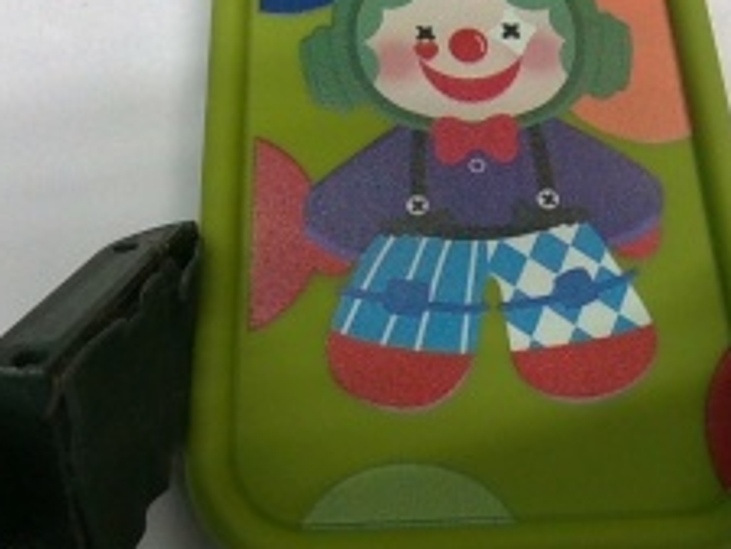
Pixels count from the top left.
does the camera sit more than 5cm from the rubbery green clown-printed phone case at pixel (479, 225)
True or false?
True.
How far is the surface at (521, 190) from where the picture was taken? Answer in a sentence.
I'd estimate 9.1cm.
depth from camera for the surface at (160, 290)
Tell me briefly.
Somewhere near 8.1cm.
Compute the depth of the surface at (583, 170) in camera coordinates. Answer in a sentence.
That's 9.1cm.
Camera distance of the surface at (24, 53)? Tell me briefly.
12.1cm, roughly.
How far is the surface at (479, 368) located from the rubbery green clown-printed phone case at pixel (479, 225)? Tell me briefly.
roughly 1.8cm
